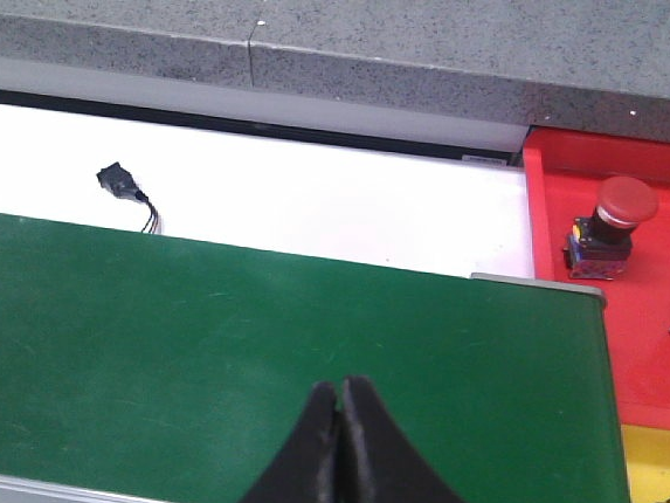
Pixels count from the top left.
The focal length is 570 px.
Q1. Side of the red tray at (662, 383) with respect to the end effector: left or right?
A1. right

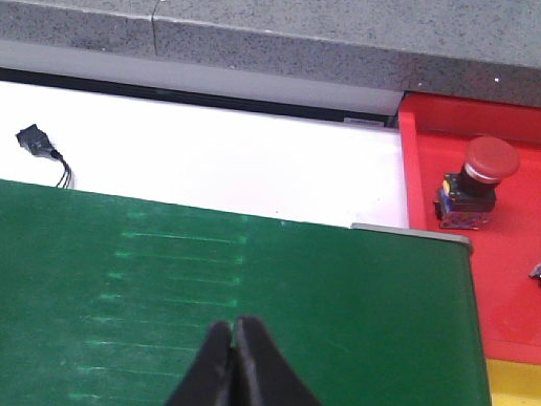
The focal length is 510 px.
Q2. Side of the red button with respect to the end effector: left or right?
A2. right

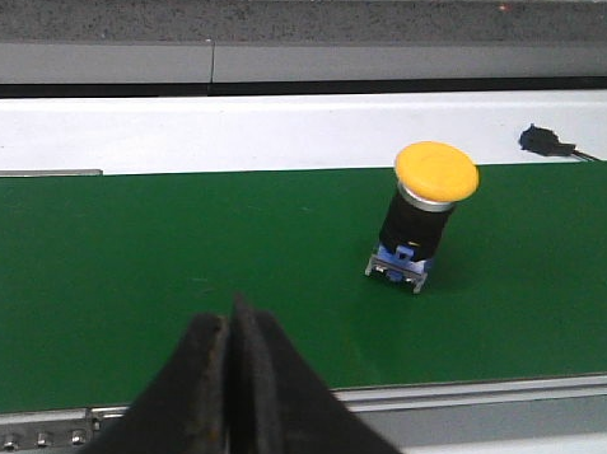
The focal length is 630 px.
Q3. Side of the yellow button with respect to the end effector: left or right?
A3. right

